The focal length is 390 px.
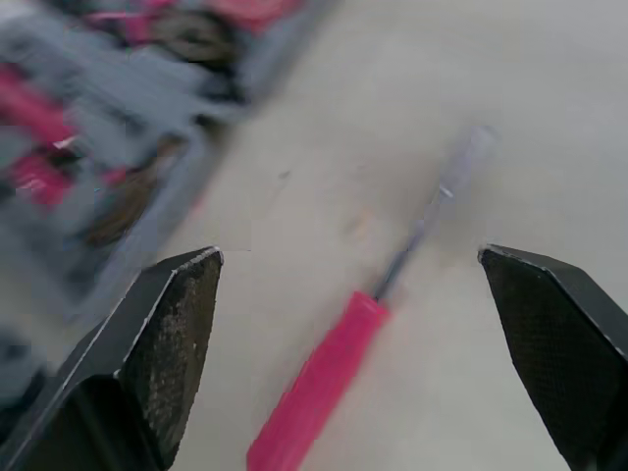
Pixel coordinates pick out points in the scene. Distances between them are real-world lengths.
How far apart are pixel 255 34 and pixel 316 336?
0.153m

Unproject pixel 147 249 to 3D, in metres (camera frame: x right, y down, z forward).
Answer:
(-0.084, 0.007, 0.188)

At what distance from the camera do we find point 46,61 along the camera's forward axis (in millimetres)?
225

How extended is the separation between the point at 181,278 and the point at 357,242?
107mm

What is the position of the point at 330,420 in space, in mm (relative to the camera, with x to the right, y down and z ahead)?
(5, 76, 155)

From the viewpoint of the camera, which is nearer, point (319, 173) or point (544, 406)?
point (544, 406)

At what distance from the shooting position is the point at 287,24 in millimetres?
192

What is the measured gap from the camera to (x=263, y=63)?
19.1cm

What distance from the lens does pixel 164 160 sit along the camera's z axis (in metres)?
0.189

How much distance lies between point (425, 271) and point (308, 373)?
0.064m

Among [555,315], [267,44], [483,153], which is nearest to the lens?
[555,315]

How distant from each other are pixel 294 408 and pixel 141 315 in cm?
10.9

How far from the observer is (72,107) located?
0.216 meters

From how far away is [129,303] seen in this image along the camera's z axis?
0.209 ft

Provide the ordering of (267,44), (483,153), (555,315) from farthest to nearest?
(267,44)
(483,153)
(555,315)

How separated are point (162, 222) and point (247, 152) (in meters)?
0.055

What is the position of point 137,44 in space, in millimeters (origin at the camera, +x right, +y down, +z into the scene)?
(-100, -106, 209)

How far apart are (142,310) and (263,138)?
0.145 meters

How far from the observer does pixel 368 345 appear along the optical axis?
158mm

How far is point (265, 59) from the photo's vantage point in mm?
191

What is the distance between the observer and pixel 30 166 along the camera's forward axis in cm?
21.5

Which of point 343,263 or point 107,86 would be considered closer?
point 343,263

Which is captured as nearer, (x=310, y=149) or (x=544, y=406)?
(x=544, y=406)
